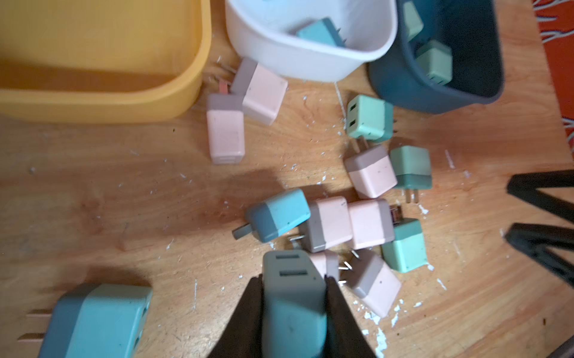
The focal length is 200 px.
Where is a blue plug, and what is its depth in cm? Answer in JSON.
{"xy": [292, 313], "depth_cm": 7.2}
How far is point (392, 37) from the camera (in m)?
0.185
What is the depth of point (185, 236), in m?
0.167
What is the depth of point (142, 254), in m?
0.155
